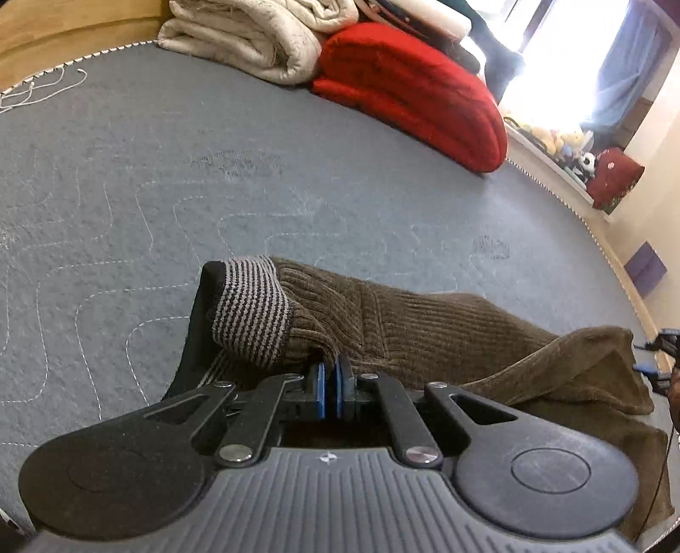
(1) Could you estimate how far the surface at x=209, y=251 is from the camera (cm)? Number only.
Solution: 27.2
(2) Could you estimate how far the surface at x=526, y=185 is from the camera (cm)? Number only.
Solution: 99.0
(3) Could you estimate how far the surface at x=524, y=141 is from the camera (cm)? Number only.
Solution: 108.2
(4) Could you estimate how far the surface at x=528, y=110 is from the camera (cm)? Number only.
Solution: 125.0
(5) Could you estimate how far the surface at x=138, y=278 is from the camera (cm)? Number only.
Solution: 22.4
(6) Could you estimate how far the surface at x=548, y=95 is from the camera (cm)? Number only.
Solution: 140.8
